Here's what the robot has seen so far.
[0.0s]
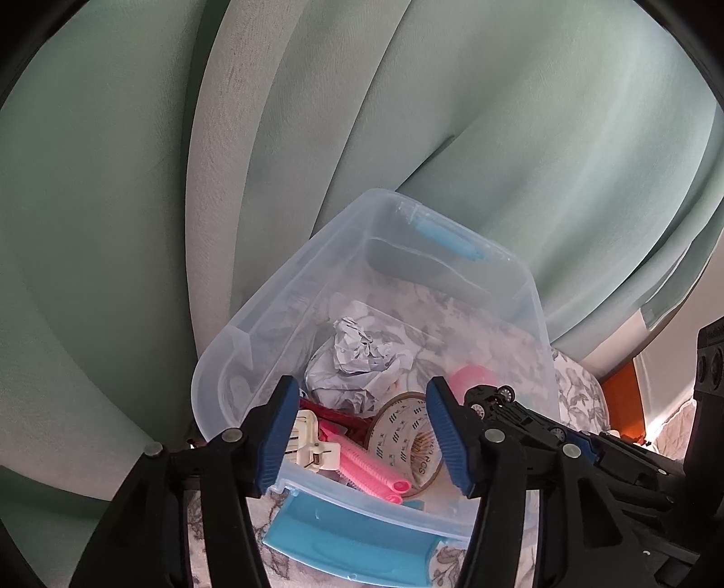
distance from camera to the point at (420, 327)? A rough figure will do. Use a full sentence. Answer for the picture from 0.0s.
The point at (420, 327) sits 16 in from the camera.
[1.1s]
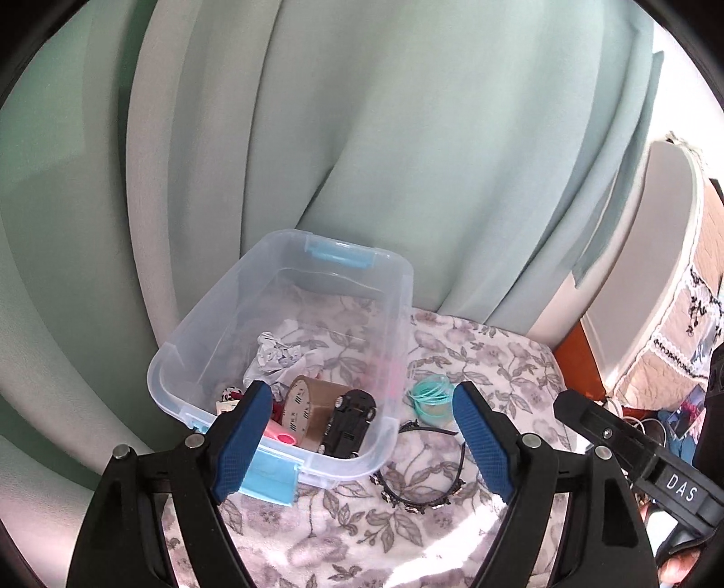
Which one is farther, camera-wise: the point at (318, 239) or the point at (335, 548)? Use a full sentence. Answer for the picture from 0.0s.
Of the pair the point at (318, 239) and the point at (335, 548), the one farther out is the point at (318, 239).
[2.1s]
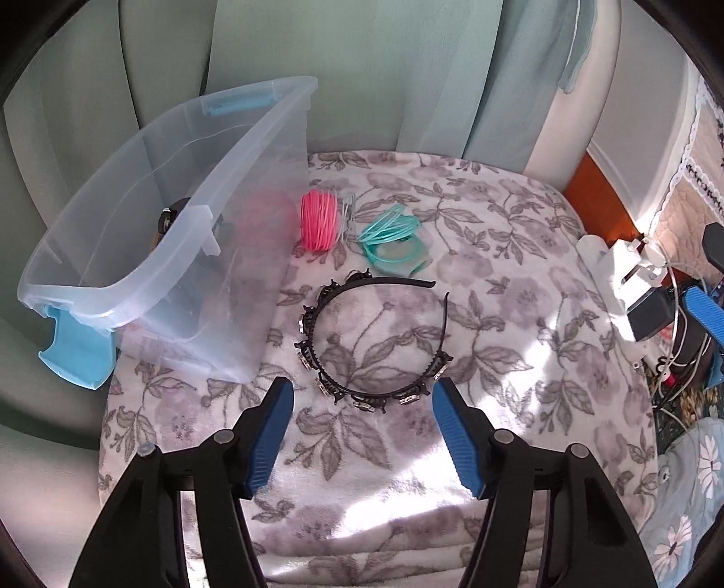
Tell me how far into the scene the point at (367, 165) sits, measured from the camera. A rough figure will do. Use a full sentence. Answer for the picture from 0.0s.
The point at (367, 165) sits 11 in from the camera.
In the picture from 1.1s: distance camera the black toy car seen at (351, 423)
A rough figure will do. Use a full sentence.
The z-distance from the camera to the black toy car seen at (351, 423) is 9 in.
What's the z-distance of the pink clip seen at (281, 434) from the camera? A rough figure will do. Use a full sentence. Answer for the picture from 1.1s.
The pink clip seen at (281, 434) is at a depth of 9 in.
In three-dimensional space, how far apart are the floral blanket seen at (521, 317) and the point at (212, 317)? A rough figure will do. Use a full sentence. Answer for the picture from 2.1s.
The segment joining the floral blanket seen at (521, 317) and the point at (212, 317) has a length of 11 in.
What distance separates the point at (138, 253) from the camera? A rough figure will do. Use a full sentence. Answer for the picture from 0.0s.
From the look of it, the point at (138, 253) is 7 in from the camera.
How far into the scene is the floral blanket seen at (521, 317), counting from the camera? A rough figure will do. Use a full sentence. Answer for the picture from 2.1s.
The floral blanket seen at (521, 317) lies at roughly 10 in from the camera.
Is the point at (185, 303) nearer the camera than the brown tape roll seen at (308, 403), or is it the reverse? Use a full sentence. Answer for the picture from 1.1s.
The point at (185, 303) and the brown tape roll seen at (308, 403) differ in depth, and the closer of them is the brown tape roll seen at (308, 403).
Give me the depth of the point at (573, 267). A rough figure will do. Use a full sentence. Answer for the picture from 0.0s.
The distance between the lens and the point at (573, 267) is 13 in.
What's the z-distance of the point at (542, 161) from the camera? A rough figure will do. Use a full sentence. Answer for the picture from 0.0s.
The distance from the camera to the point at (542, 161) comes out to 9 in.
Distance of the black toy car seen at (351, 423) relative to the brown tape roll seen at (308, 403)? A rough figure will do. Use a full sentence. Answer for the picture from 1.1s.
Between the brown tape roll seen at (308, 403) and the black toy car seen at (351, 423), the distance is 2 in.
